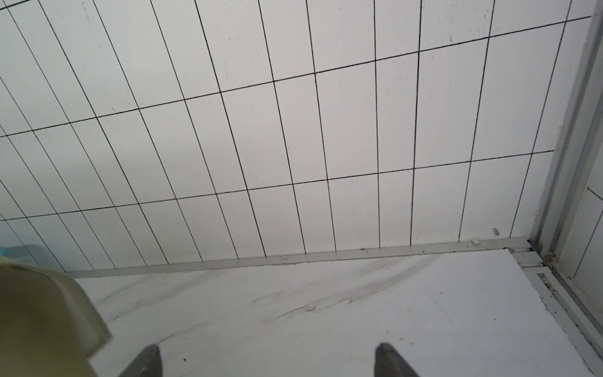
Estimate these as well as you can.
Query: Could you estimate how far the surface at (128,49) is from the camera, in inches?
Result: 15.6 in
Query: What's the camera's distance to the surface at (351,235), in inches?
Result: 22.1 in
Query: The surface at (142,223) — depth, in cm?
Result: 56.4 cm
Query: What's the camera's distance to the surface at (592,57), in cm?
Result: 37.9 cm
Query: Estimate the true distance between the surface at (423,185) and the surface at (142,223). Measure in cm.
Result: 50.3 cm
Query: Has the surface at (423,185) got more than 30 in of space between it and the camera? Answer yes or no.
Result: No
